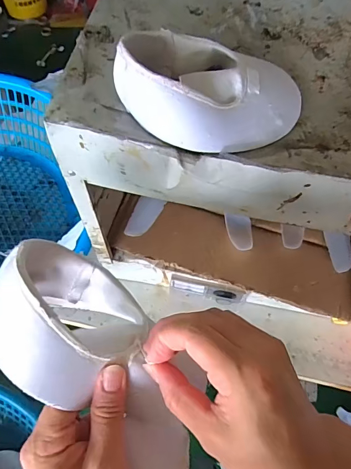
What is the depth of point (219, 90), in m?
0.28
